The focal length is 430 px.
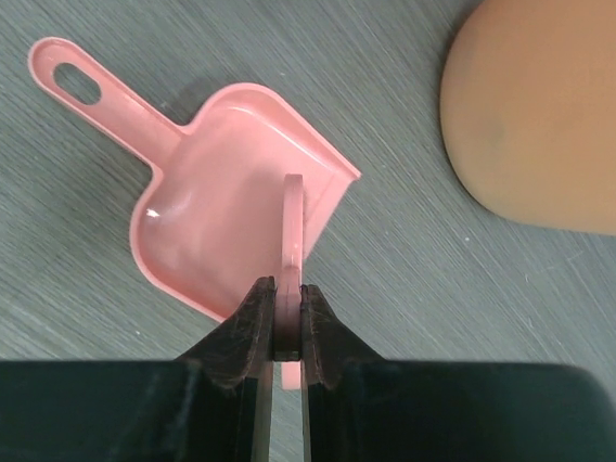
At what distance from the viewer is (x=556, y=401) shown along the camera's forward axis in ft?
0.108

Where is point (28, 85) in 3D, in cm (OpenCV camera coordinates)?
(-15.3, -8.0, 22.8)

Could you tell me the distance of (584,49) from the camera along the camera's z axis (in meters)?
0.242

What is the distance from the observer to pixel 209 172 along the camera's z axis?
275mm

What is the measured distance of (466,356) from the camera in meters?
0.398

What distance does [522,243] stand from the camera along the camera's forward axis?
1.384ft

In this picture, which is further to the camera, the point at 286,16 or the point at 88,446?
the point at 286,16

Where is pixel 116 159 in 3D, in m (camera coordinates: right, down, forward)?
(-0.114, -0.042, 0.250)

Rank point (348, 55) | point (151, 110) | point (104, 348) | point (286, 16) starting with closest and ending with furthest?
point (151, 110), point (104, 348), point (286, 16), point (348, 55)

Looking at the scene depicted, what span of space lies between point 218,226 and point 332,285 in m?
0.101

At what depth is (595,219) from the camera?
0.291 m

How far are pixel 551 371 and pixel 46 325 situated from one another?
270mm

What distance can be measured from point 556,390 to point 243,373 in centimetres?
5.0

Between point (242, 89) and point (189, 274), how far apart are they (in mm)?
120

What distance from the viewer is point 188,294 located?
261 mm

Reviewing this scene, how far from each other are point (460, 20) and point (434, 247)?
195 mm

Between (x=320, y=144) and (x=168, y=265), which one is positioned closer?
(x=168, y=265)

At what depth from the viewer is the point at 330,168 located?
0.316 meters

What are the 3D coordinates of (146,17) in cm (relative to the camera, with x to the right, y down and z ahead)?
(-9.7, -12.8, 25.3)

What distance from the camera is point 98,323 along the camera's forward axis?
0.825 ft

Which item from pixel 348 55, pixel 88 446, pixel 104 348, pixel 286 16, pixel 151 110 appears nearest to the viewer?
pixel 88 446

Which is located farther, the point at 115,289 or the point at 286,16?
the point at 286,16

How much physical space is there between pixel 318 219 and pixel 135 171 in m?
0.130
